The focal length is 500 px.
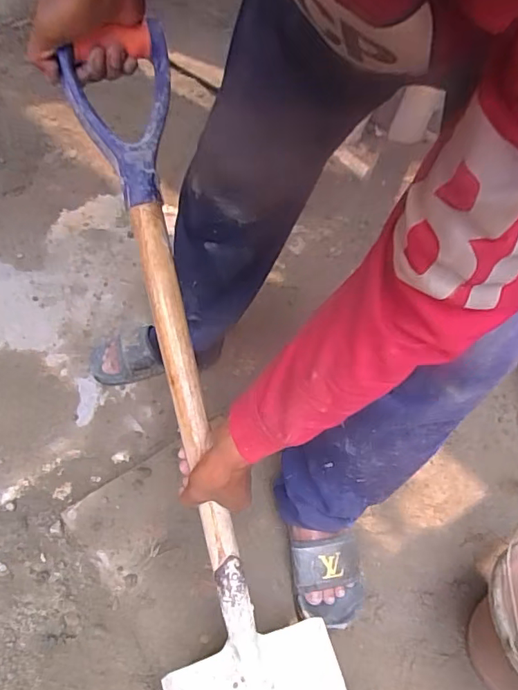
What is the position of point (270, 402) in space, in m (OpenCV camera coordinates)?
(0.009, 0.057, 0.458)

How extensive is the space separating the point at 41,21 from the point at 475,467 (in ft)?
2.956

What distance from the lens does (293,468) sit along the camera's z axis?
75.5cm

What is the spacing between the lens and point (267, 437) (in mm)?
469

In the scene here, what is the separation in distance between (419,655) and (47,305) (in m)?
0.977

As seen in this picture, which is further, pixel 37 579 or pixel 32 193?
pixel 32 193

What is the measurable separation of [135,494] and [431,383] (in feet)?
1.687

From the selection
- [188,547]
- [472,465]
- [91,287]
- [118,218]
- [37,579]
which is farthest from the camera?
[118,218]

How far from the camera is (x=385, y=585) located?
29.91 inches

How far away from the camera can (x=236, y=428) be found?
491 millimetres

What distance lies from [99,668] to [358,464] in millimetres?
443

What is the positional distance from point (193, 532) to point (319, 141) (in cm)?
56.2

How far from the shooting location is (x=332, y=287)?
1.322 m

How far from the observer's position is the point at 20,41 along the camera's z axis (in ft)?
6.054

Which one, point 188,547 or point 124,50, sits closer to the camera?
point 124,50

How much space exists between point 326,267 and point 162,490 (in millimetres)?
766

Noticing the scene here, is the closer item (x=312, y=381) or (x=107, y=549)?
(x=312, y=381)

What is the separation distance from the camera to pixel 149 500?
0.796 m

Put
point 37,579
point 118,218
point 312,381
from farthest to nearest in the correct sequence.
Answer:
1. point 118,218
2. point 37,579
3. point 312,381

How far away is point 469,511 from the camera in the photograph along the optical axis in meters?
0.871

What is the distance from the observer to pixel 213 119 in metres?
0.666

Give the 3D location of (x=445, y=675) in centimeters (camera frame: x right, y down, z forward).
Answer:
(27.3, 48.3, 67.8)

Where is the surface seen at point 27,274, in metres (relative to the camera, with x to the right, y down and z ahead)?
(-0.535, -0.150, 1.162)
